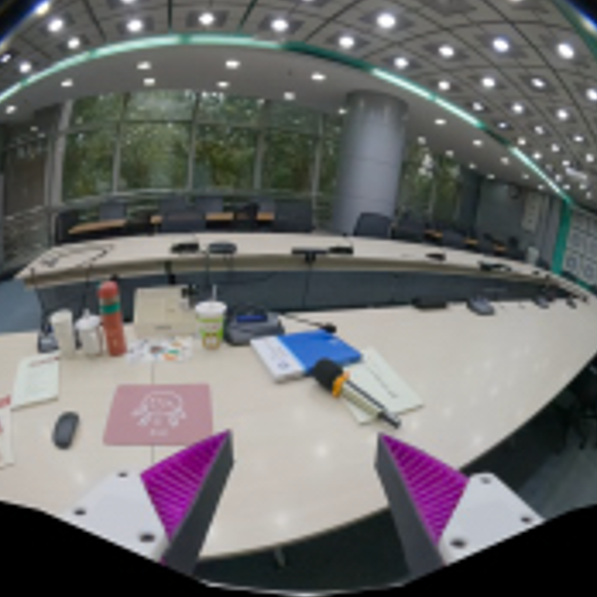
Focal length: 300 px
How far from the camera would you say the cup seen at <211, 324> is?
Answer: 33.8 inches
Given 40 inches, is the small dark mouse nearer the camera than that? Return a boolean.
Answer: true
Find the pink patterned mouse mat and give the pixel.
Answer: <162, 413>
